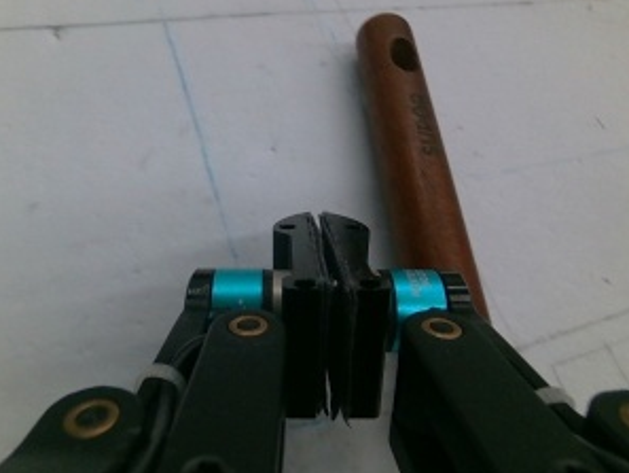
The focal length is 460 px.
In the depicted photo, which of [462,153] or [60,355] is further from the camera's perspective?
[462,153]

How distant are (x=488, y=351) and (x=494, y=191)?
9.3cm

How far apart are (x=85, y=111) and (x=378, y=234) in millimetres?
90

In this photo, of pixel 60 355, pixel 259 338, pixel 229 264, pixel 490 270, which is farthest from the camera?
pixel 490 270

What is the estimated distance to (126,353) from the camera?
10.0cm

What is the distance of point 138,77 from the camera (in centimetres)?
13.6

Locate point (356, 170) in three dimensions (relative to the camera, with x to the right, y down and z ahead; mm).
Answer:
(12, -20, 140)

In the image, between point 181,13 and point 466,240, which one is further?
point 181,13

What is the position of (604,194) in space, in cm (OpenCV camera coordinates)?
(9.7, -1.4, 16.3)

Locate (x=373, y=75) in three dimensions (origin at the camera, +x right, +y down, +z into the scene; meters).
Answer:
(0.018, -0.050, 0.143)

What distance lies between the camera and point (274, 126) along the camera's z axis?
0.140 metres

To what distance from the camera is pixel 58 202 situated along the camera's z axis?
0.111 meters

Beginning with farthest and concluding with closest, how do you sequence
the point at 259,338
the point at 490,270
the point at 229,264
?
1. the point at 490,270
2. the point at 229,264
3. the point at 259,338

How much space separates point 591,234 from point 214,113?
12.4 cm

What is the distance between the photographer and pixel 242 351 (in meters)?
0.064

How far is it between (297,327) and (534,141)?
0.128m

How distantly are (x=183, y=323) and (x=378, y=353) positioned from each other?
0.033 metres

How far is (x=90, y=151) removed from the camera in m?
0.120

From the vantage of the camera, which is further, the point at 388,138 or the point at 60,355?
the point at 388,138

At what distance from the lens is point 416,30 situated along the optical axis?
0.179 meters

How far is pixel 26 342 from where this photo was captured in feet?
0.311

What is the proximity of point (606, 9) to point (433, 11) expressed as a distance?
0.091 meters

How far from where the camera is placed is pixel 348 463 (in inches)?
3.98
